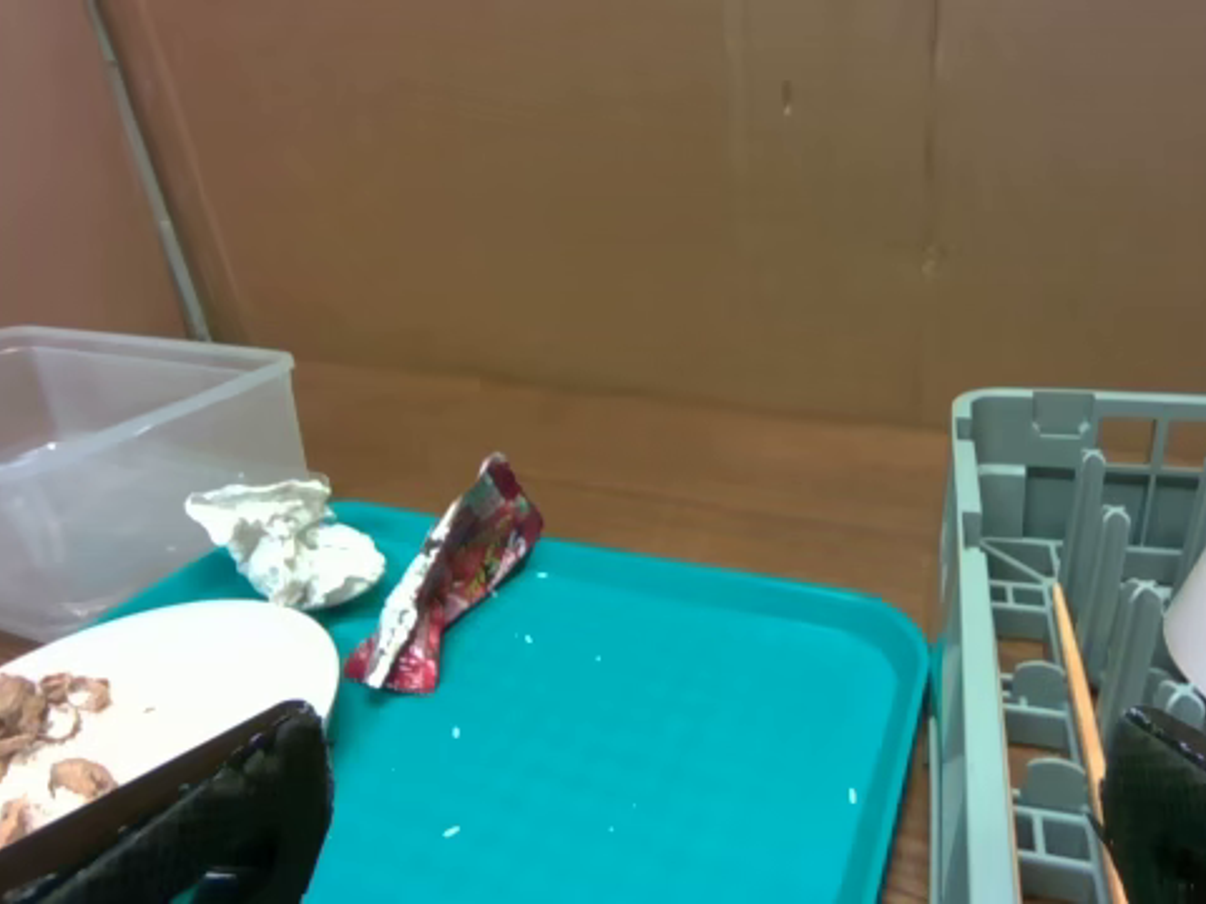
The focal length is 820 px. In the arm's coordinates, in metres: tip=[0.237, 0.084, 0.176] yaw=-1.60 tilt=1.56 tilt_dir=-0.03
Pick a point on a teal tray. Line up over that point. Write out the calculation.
Teal tray: pixel (679, 701)
Spot straight below the gripper: below the image
Gap right in the image: about -0.025 m
Gap up in the image: about 0.212 m
Image right, in the arm's axes = (cos(yaw), sin(yaw)) = (cos(-1.60), sin(-1.60)) = (-0.029, -1.000)
Image up, in the arm's axes = (-sin(yaw), cos(yaw)) = (1.000, -0.029)
Move = gap right * image right + gap up * image up = -0.025 * (-0.029, -1.000) + 0.212 * (1.000, -0.029) = (0.213, 0.019) m
Goal = tip + move = (0.237, 0.084) + (0.213, 0.019) = (0.450, 0.103) m
Distance to move = sqrt(0.213^2 + 0.019^2) = 0.214 m
Already lined up (within 0.02 m)? 0.214 >= 0.02, so no
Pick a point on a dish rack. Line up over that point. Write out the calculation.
Dish rack: pixel (1099, 480)
Spot straight below the gripper: below the image
Gap right in the image: about 0.178 m
Gap up in the image: about 0.276 m
Image right, in the arm's axes = (cos(yaw), sin(yaw)) = (cos(-1.60), sin(-1.60)) = (-0.029, -1.000)
Image up, in the arm's axes = (-sin(yaw), cos(yaw)) = (1.000, -0.029)
Move = gap right * image right + gap up * image up = 0.178 * (-0.029, -1.000) + 0.276 * (1.000, -0.029) = (0.271, -0.186) m
Goal = tip + move = (0.237, 0.084) + (0.271, -0.186) = (0.508, -0.102) m
Distance to move = sqrt(0.271^2 + (-0.186)^2) = 0.329 m
Already lined up (within 0.02 m)? 0.329 >= 0.02, so no
